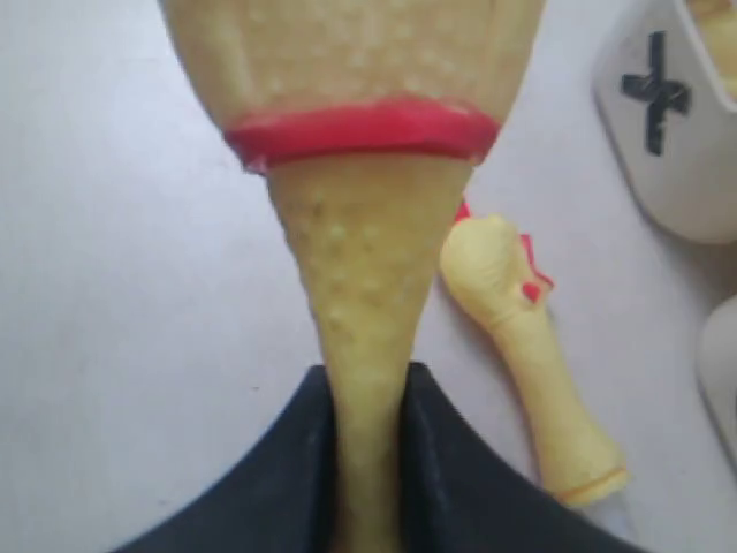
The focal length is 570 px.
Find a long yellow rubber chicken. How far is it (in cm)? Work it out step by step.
Pixel: (492, 277)
Opposite edges: (467, 217), (602, 497)
Size in the image = sqrt((602 - 467)**2 + (497 - 217)**2) = 311 px
Real size ~ 14.9 cm
Depth = focal length * real size / size in the image = 570 * 14.9 / 311 = 27.3 cm
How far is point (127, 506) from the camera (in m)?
0.271
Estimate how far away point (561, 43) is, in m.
0.387
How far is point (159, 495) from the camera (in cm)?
27.3
